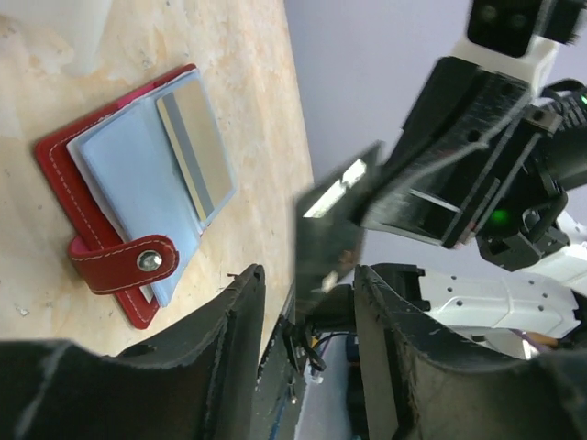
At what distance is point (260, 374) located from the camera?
0.364m

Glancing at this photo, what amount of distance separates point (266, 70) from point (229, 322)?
17.94 inches

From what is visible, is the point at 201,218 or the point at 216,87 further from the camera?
the point at 216,87

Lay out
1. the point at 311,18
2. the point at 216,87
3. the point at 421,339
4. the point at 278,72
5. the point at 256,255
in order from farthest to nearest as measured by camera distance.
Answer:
the point at 311,18 → the point at 278,72 → the point at 256,255 → the point at 216,87 → the point at 421,339

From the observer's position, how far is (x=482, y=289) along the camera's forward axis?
0.473m

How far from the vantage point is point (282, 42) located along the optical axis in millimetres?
586

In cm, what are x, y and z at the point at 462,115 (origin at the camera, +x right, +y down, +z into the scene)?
(9.3, -5.8, 21.3)

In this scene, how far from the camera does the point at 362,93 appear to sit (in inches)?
28.10

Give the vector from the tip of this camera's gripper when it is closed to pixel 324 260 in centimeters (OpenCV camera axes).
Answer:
(0.8, -0.1, 3.2)

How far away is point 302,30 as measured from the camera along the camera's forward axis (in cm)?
69.2

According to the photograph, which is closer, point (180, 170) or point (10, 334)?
point (10, 334)

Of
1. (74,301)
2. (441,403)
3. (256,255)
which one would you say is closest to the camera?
(441,403)

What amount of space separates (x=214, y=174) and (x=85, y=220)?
124 mm

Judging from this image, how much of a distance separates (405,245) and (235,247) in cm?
54.1

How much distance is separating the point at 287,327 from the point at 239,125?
0.230m

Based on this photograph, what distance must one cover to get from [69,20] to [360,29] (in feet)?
2.067

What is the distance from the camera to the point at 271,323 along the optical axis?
0.418 m

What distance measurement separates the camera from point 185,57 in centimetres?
29.1

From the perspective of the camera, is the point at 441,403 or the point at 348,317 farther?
the point at 348,317

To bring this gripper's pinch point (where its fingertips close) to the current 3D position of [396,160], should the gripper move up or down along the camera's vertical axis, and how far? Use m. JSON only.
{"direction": "up", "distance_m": 0.049}

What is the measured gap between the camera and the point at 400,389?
0.228ft

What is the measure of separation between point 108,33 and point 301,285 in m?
0.167

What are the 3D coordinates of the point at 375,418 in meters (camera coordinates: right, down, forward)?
(0.020, 0.048, 0.094)

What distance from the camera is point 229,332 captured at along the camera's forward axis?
0.084 meters

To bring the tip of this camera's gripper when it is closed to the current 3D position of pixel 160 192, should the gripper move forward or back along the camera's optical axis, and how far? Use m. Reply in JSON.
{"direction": "forward", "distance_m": 0.077}

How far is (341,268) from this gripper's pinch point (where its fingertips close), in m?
0.053

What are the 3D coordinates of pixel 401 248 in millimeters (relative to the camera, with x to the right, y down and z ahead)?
(223, 60, 813)
